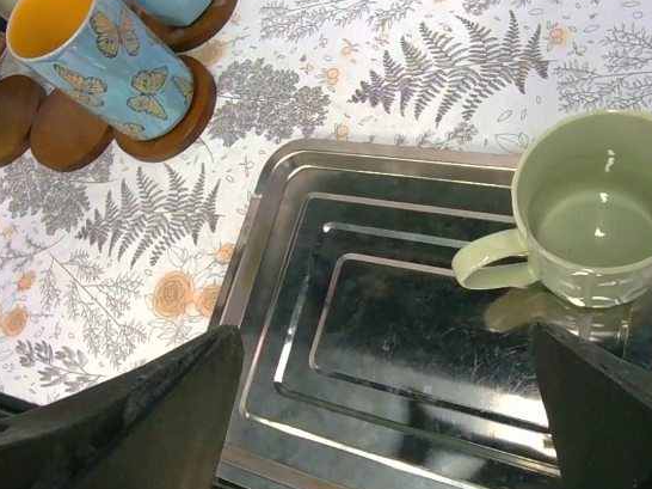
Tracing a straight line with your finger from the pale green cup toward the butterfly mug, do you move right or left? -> Left
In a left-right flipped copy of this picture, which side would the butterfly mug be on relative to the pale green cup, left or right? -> Right
